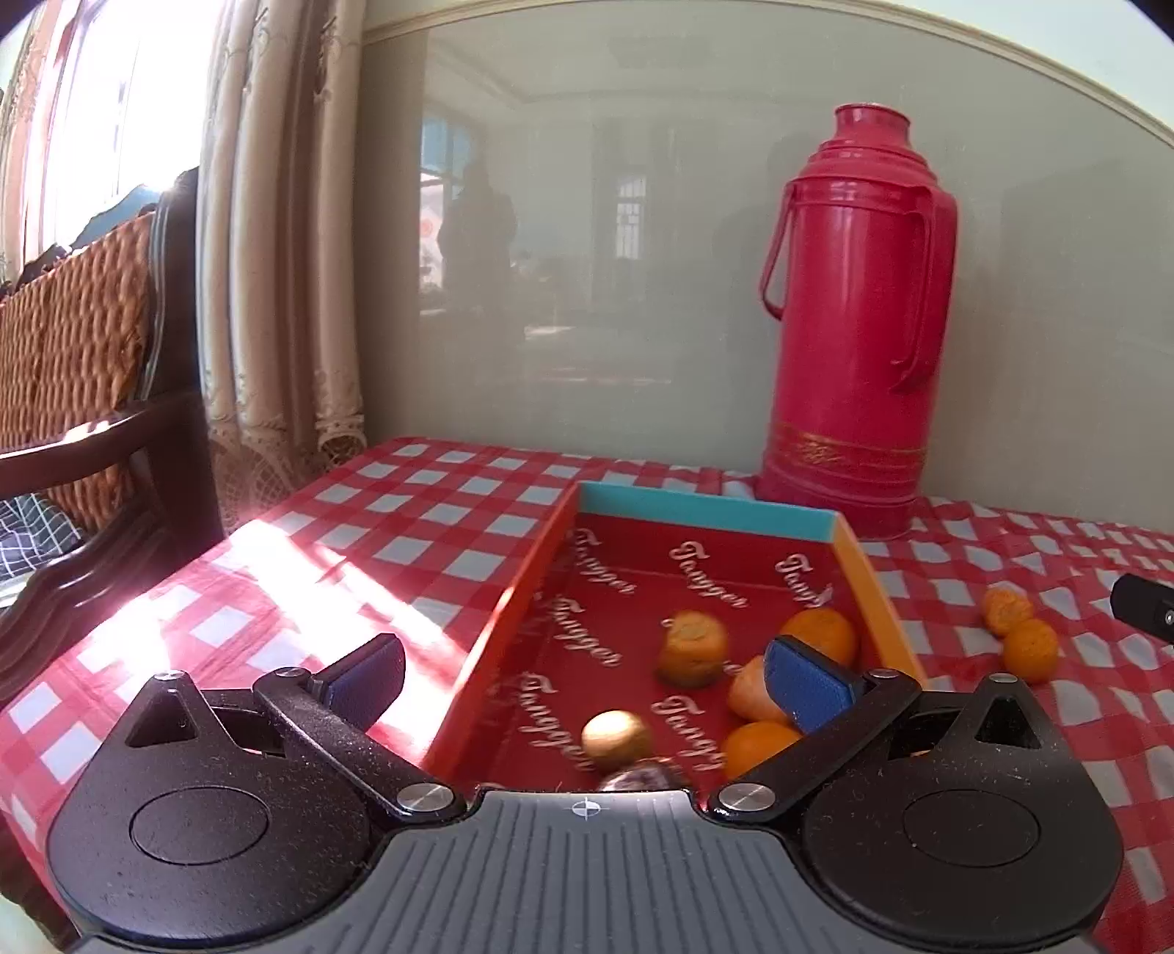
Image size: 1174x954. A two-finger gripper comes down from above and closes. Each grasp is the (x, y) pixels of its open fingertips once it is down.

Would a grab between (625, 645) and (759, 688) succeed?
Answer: No

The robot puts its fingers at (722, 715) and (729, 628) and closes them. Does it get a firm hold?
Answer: No

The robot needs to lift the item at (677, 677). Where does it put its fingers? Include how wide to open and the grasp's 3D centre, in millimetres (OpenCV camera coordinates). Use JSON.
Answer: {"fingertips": [[621, 672], [748, 651]], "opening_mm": 68, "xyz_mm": [50, 76, 257]}

